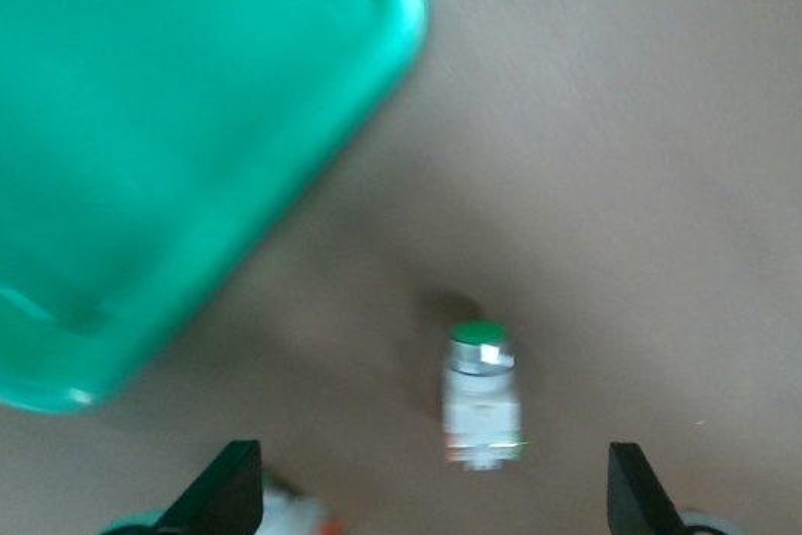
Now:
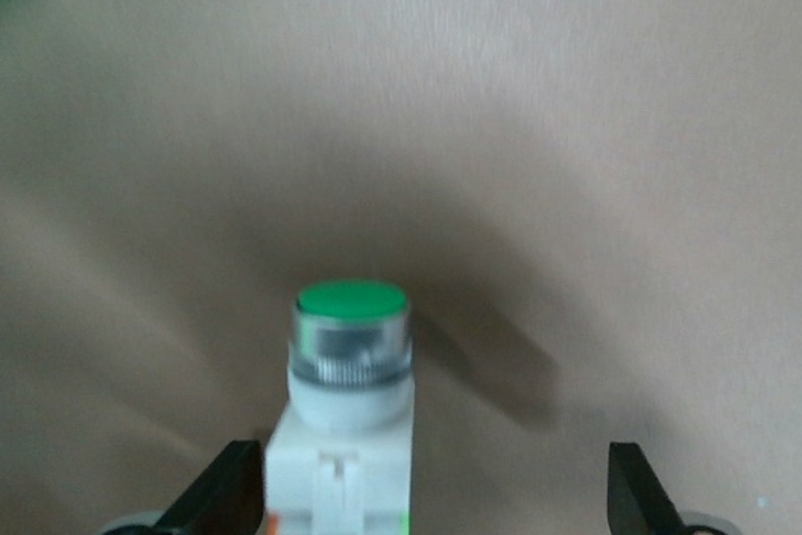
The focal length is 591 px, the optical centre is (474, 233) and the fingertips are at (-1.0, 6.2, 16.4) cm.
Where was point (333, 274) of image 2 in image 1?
[466, 306]
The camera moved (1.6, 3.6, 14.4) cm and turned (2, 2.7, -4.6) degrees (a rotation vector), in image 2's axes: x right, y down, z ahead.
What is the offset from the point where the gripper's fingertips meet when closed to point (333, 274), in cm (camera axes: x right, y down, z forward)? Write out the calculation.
Match in image 1: (466, 306)
Lens distortion: small
Without the rotation = (466, 306) rotated by (-2, -2.7, 4.6) degrees = (431, 325)
Shift in x = 431 - 333 = 98 px
Pixels from centre = 431 - 474 = -43 px
Depth = (focal length × move right - pixels from centre × move ahead) / shift = (591 × 1.6 - (-43) × 14.4) / 98 = (945.6 - (-619.2)) / 98 = 1564.8 / 98 = 16.0 cm
Right of the camera = (x - centre x) × depth / focal length = (333 - 474) × 16.0 / 591 = -3.8 cm
Down from the camera = (y - centre y) × depth / focal length = (274 - 233) × 16.0 / 591 = 1.1 cm
Offset = (right, down, depth) - fingertips = (-3.8, 1.1, 16.0) - (-1.0, 6.2, 16.4) = (-2.8, -5.1, -0.4) cm
If I closed now, would that point be between the fingertips? no
